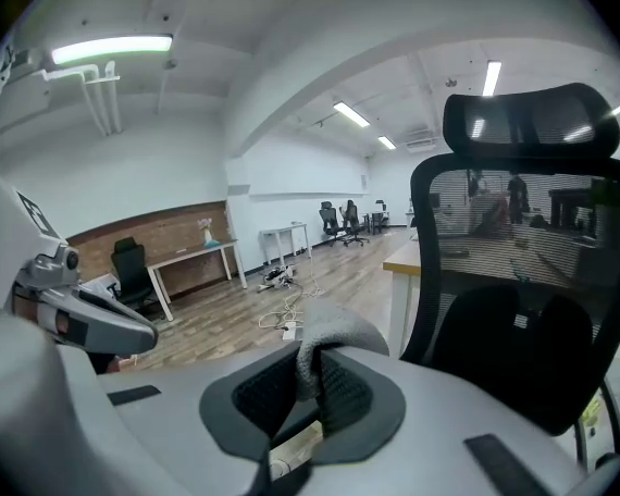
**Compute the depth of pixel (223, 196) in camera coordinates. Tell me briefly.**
Relative to the camera, pixel (223, 196) sits at a depth of 258 cm.

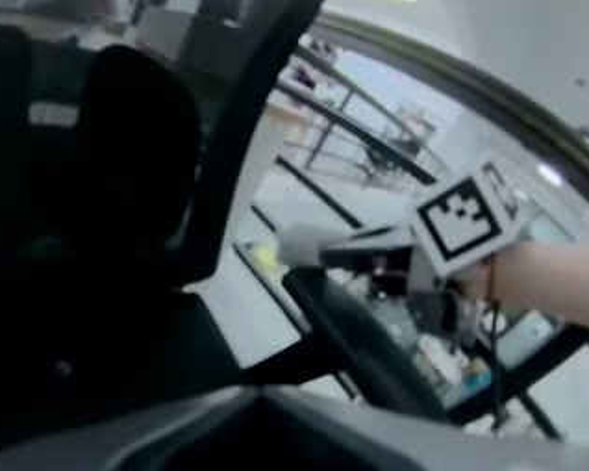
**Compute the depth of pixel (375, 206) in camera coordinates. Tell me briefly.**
Relative to the camera, pixel (375, 206) sits at a depth of 343 cm.

